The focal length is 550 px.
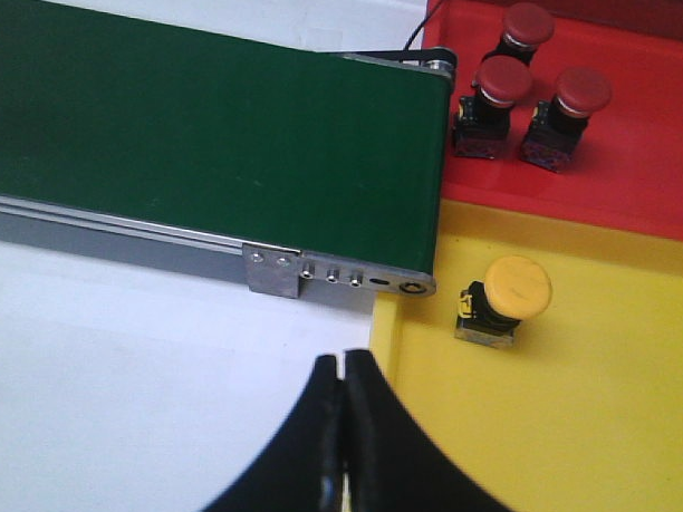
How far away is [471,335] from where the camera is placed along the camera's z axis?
0.352 meters

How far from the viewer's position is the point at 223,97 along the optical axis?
351mm

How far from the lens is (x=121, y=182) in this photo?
318 millimetres

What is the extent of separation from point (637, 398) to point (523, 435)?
0.082 m

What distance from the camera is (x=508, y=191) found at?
1.382ft

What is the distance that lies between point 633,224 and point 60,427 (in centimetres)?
38.9

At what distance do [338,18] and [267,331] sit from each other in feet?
0.966

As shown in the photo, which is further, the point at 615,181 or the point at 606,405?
the point at 615,181

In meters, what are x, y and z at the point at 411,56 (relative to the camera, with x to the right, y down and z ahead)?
(0.049, -0.141, 0.387)

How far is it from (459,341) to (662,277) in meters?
0.162

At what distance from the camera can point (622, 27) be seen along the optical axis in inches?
19.88

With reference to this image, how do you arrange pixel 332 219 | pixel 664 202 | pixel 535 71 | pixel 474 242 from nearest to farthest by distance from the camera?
pixel 332 219 < pixel 474 242 < pixel 664 202 < pixel 535 71

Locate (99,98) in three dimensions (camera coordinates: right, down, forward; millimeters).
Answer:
(-150, -98, 342)

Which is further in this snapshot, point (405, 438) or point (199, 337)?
point (199, 337)

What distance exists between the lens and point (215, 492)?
320 millimetres

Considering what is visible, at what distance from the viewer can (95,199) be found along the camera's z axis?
1.023 ft

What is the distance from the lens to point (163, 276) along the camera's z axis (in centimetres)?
37.1

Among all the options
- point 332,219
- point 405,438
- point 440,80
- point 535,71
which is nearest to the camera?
point 405,438

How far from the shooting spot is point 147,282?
14.50 inches

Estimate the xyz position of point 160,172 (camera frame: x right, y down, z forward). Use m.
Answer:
(-0.107, -0.049, 0.323)

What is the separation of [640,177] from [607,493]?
24.0cm

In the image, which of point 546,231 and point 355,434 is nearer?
point 355,434

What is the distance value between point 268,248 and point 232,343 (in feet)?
0.268
